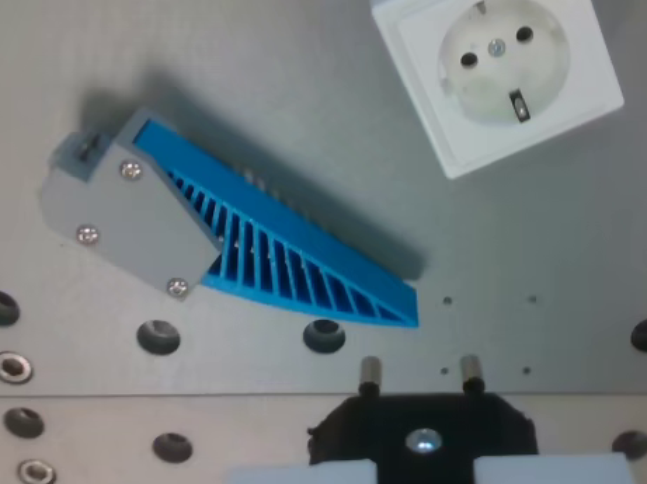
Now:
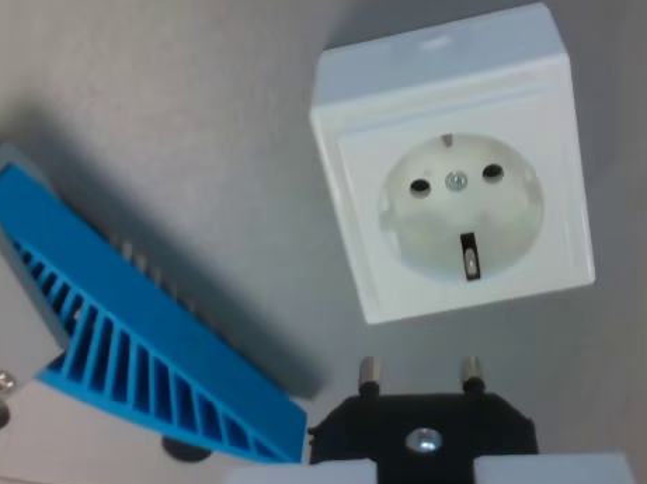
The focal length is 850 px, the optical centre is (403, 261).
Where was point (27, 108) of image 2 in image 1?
[153, 74]
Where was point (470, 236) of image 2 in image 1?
[517, 91]
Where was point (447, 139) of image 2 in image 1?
[481, 7]
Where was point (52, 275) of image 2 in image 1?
[200, 194]
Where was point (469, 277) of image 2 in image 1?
[521, 119]
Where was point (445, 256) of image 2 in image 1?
[499, 110]
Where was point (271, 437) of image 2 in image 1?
[391, 302]
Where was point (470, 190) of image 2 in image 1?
[509, 53]
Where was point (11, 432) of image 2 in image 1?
[184, 352]
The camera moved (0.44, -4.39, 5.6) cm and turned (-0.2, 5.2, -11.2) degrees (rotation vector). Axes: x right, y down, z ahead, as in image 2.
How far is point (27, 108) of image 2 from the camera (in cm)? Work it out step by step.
Match in image 1: (153, 74)
Lens distortion: small
Without the rotation = (153, 74) rotated by (0.2, -5.2, 11.2) degrees = (110, 11)
Shift in y = 11 - 108 = -97 px
Pixels from centre = 11 - 261 = -250 px
Depth = (focal length * move down - pixels from centre * move ahead) / shift = (850 * (-4.39) - (-250) * 5.6) / (-97) = (-3731.5 - (-1400)) / (-97) = -2331.5 / (-97) = 24.0 cm
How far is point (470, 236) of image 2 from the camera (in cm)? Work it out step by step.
Match in image 1: (517, 91)
Lens distortion: small
Without the rotation = (517, 91) rotated by (0.2, -5.2, 11.2) degrees = (470, 107)
Shift in y = 107 - 236 = -129 px
Pixels from centre = 107 - 261 = -154 px
Depth = (focal length * move down - pixels from centre * move ahead) / shift = (850 * (-4.39) - (-154) * 5.6) / (-129) = (-3731.5 - (-862.4)) / (-129) = -2869.1 / (-129) = 22.2 cm
